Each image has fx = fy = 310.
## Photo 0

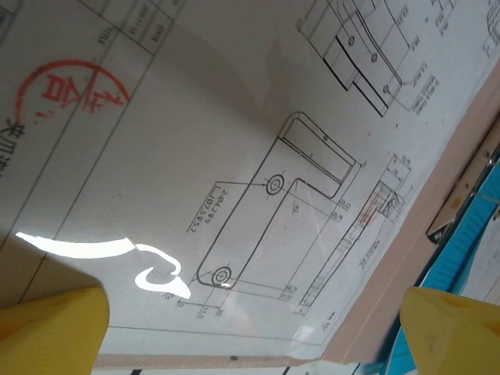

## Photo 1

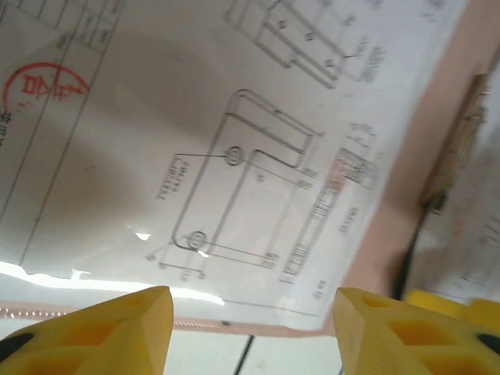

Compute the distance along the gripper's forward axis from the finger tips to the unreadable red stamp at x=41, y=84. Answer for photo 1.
30 mm

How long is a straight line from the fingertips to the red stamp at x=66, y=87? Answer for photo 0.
75 mm

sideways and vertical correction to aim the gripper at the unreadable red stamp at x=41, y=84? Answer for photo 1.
66 mm left and 59 mm up

